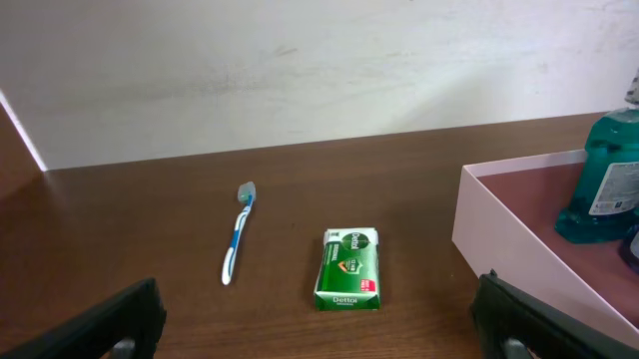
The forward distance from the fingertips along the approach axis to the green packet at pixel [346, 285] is 14.1 cm.
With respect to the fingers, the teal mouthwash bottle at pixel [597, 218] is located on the right.
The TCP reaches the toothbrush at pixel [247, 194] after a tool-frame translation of 10.4 cm left, 14.9 cm down and 33.4 cm forward.
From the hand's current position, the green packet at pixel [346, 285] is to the right.
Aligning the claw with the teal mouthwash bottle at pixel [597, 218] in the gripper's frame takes 26.2 cm right and 9.4 cm down.
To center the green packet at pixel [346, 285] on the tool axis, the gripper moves 2.3 cm right and 13.3 cm down.
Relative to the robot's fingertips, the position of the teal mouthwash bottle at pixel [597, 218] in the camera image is higher.
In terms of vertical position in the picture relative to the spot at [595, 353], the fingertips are further up.
